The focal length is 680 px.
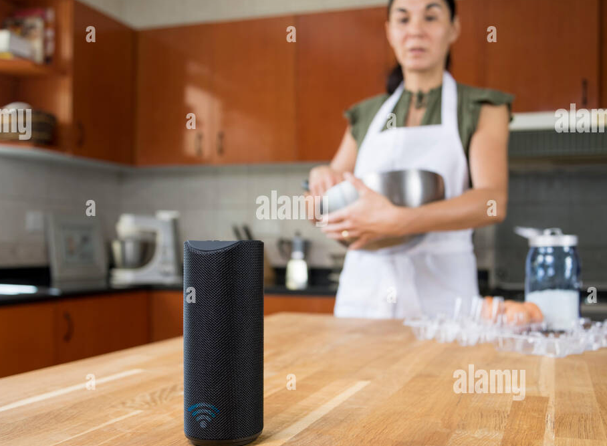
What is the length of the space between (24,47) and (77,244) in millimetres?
959

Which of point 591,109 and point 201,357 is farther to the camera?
point 591,109

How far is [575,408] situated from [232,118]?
2729 millimetres

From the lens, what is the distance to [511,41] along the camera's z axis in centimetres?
293

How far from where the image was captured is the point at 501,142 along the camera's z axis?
1.70m

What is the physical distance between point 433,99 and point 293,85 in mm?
1495

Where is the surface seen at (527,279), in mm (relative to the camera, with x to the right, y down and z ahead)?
(468, 119, 1425)

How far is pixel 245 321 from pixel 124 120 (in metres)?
3.00

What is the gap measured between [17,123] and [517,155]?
206 cm

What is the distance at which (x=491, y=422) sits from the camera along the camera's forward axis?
0.70 m

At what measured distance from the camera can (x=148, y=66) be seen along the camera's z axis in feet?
11.4

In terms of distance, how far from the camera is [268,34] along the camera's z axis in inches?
129

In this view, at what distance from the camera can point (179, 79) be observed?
3.42m

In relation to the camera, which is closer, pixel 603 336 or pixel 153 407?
pixel 153 407

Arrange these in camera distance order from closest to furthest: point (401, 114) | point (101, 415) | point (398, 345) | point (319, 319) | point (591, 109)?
point (101, 415), point (398, 345), point (319, 319), point (401, 114), point (591, 109)

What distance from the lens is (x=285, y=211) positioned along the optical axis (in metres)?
3.61

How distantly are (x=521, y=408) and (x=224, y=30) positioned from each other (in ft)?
9.48

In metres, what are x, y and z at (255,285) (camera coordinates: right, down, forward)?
(-0.04, 0.06, 0.60)

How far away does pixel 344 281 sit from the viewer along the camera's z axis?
1.88m

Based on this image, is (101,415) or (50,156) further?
(50,156)

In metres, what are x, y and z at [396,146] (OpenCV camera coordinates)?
(0.25, -0.20, 1.83)

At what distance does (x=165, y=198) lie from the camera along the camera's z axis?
12.6 feet

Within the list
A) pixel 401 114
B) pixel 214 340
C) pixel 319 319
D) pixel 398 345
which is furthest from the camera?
pixel 401 114
